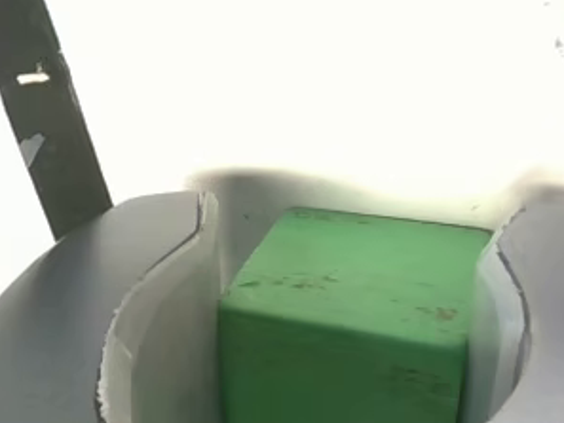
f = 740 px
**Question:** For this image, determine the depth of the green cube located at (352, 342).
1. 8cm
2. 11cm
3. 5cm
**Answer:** 2.

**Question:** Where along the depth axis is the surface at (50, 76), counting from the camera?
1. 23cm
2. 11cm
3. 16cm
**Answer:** 3.

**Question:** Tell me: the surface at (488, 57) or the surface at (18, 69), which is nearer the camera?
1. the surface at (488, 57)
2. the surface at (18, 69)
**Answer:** 1.

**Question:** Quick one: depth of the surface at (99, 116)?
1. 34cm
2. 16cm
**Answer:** 2.

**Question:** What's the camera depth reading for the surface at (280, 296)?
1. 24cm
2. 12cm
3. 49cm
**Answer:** 2.

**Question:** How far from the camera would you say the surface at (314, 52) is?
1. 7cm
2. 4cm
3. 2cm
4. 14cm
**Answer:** 4.

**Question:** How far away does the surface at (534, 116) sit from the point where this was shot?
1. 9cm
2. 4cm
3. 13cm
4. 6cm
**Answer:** 3.

